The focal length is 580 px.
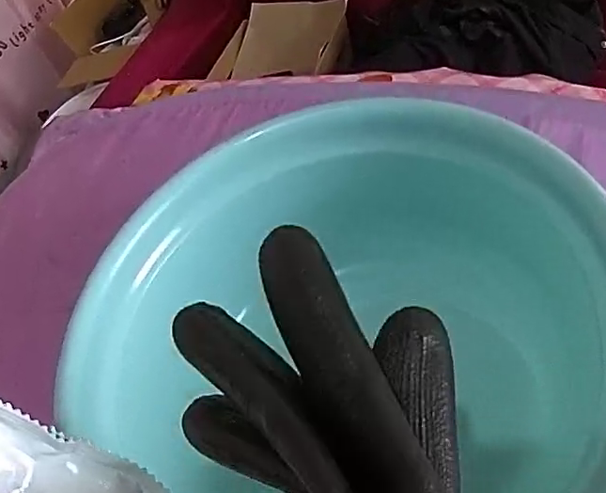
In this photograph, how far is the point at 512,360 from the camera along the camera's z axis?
0.941ft

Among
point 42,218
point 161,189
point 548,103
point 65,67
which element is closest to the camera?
point 161,189

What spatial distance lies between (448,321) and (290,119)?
0.143 m

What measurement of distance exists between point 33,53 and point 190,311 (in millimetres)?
1589

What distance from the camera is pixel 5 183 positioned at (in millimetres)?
545

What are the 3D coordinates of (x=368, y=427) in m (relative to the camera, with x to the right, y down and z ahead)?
(0.012, 0.033, 0.103)

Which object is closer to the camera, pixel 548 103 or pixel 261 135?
pixel 261 135

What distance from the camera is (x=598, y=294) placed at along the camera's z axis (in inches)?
8.68

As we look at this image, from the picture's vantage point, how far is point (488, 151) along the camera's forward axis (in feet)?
0.903

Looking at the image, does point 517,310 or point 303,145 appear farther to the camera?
point 303,145

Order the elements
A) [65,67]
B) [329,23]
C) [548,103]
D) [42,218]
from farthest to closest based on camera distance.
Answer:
[65,67]
[329,23]
[42,218]
[548,103]

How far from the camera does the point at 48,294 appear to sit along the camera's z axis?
1.408 ft

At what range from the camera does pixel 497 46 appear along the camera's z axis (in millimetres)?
819

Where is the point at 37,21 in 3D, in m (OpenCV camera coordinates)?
(-0.757, -0.665, 1.429)

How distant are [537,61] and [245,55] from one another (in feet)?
1.807

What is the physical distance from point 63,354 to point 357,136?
0.189 metres

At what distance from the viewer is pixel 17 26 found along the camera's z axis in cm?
137.8

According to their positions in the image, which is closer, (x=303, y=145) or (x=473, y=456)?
(x=473, y=456)

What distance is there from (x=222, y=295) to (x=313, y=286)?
0.219m

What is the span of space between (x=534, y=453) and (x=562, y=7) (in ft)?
2.662

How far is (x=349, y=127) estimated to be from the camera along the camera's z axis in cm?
31.3

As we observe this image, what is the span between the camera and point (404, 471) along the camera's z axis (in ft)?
0.315

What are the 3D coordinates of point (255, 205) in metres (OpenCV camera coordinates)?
(-0.027, -0.024, 0.330)
